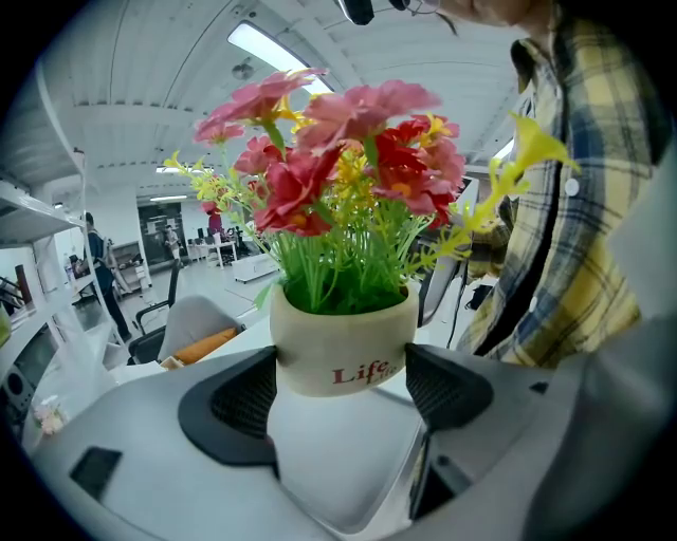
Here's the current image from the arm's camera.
What's the spatial distance between point (332, 365) and point (298, 360), in mm? Format: JSON -> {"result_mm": 30}
Give the depth of point (298, 360) relative to the camera. [mm] Format: JSON -> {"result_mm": 123}
If I'm looking through this camera, how far away is point (332, 365), in mm? Format: JSON -> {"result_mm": 116}
